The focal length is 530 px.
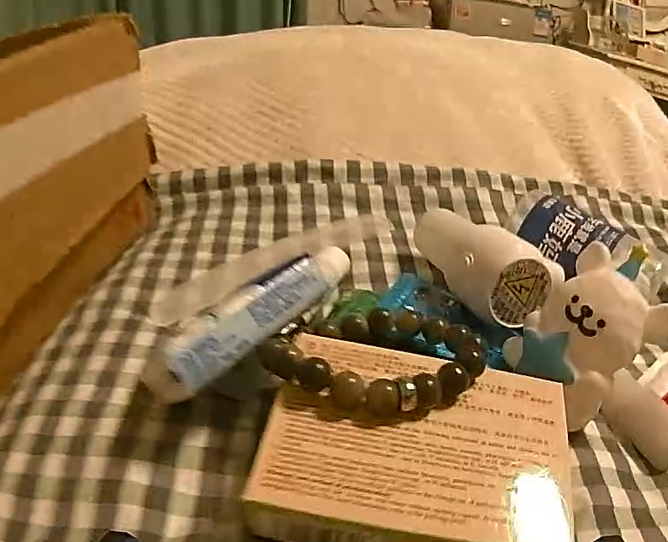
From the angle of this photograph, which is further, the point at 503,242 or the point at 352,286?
the point at 352,286

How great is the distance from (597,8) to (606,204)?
217.9 centimetres

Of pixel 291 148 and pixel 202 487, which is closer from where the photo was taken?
pixel 202 487

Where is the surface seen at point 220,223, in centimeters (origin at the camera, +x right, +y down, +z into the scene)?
(-7.3, -3.2, 33.7)

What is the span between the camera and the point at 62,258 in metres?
0.25

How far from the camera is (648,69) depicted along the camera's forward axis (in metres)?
1.70

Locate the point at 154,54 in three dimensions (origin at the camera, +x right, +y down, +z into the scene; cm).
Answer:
(-22.1, -28.0, 59.4)

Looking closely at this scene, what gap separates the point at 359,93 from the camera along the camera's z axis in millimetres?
456

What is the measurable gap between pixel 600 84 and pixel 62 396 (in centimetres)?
63.6

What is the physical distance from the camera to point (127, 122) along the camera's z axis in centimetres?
28.9

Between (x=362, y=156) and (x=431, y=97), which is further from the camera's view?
(x=431, y=97)

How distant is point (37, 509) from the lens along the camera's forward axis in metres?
0.15

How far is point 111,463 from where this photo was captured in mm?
174

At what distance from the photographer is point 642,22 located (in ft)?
6.07

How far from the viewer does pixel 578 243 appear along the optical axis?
0.24 m

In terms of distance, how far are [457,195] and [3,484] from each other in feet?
1.02

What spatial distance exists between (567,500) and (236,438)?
4.77 inches

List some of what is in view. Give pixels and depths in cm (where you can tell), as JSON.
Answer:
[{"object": "flat pink box", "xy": [427, 461], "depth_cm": 15.0}, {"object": "bead bracelet", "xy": [374, 366]}, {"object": "plastic bottle", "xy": [564, 238], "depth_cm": 24.9}, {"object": "white blanket", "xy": [383, 92], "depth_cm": 46.1}, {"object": "toothpaste tube", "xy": [246, 324], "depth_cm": 18.0}, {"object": "white bear toy", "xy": [605, 324], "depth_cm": 17.9}]
